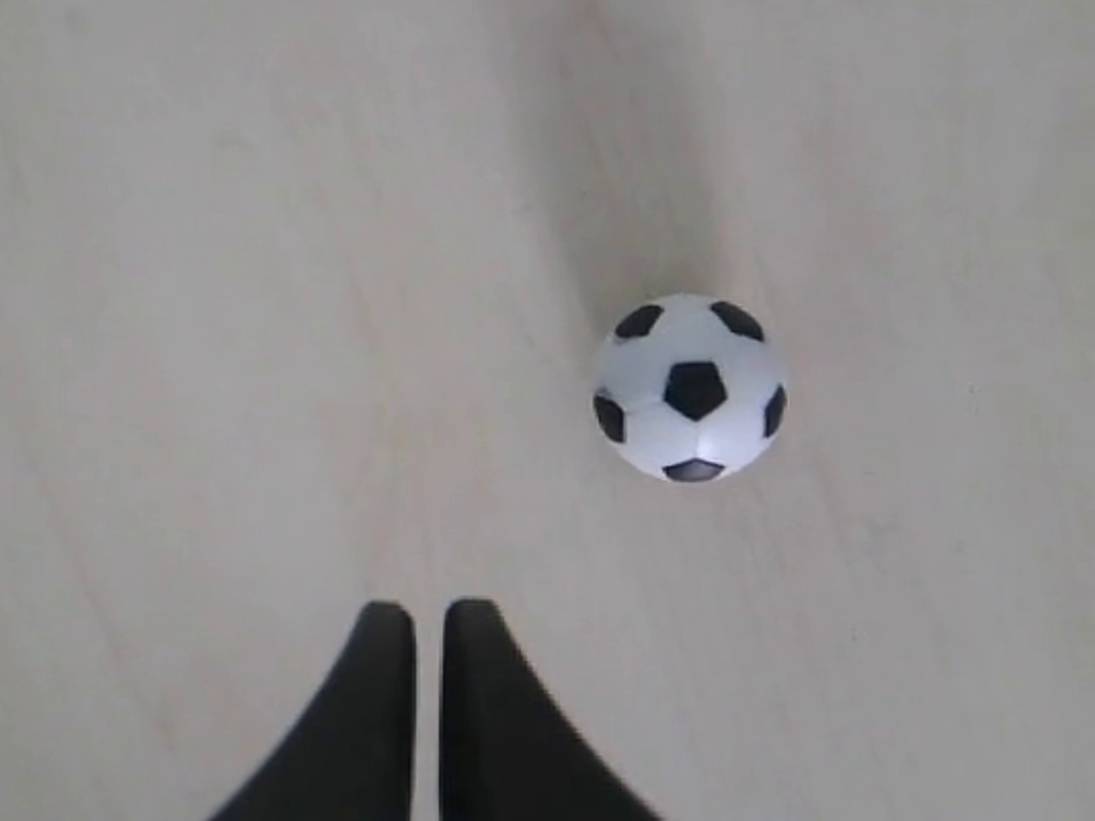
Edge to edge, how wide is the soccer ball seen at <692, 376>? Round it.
Around 3 centimeters
